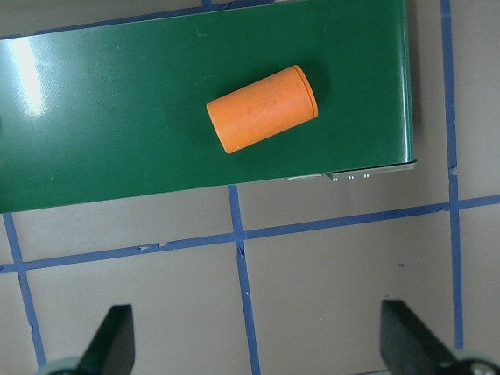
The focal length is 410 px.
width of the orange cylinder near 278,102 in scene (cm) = 4.6
